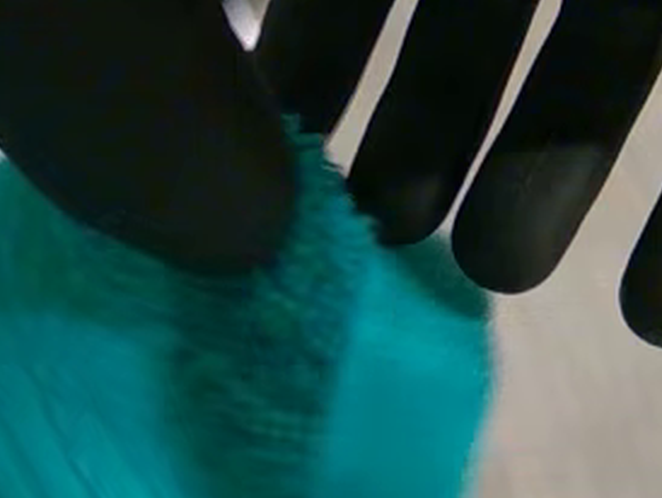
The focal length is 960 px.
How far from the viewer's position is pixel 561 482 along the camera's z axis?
609 mm

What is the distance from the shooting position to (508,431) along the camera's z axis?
63.8 cm

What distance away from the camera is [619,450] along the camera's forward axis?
23.74 inches

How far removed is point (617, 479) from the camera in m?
0.595

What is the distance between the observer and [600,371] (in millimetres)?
631

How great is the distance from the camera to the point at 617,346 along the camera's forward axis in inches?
24.93

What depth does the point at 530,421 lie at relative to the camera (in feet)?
2.083

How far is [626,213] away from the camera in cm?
67.2
